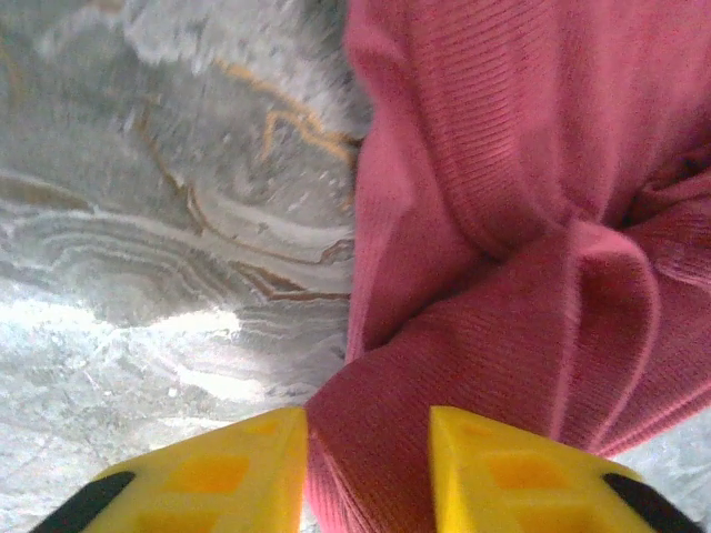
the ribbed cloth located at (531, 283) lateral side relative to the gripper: right
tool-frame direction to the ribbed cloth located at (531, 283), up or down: up
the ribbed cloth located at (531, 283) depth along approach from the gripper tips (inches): 1.1
